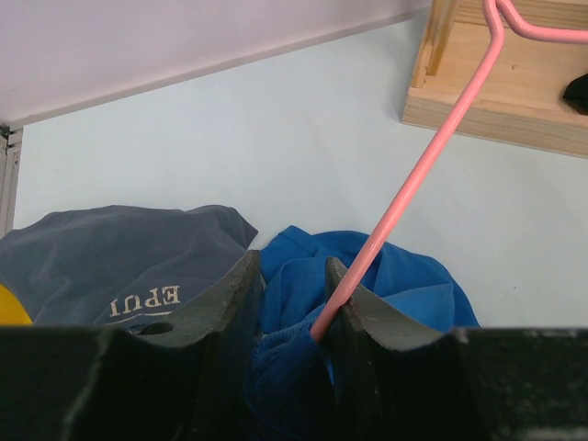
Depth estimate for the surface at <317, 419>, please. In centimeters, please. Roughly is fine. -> ~11 centimeters
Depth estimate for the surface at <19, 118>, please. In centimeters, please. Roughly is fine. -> ~59 centimeters
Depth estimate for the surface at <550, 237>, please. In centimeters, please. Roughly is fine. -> ~41 centimeters
